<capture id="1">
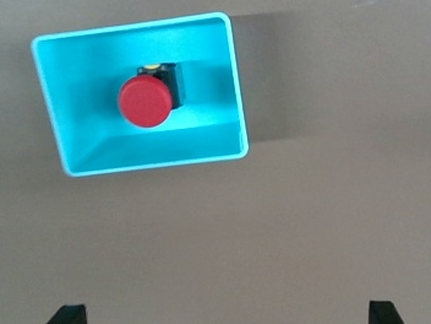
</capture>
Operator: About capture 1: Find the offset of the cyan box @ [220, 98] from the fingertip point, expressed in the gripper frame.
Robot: 2.5 centimetres to the left, 7.1 centimetres up and 26.2 centimetres forward
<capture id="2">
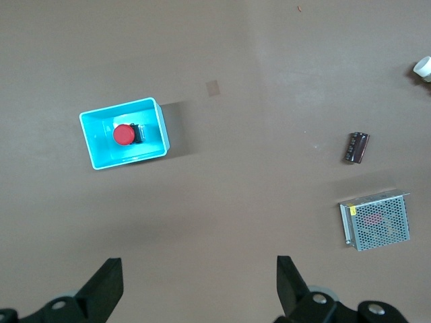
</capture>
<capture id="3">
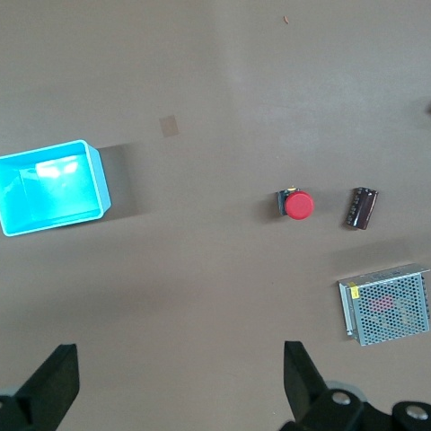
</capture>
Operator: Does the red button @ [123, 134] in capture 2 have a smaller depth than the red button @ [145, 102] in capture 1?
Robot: no
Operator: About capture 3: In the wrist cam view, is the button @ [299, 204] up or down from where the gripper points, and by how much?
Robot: 5.4 centimetres up
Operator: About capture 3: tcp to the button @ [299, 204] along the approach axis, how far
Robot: around 31.2 centimetres
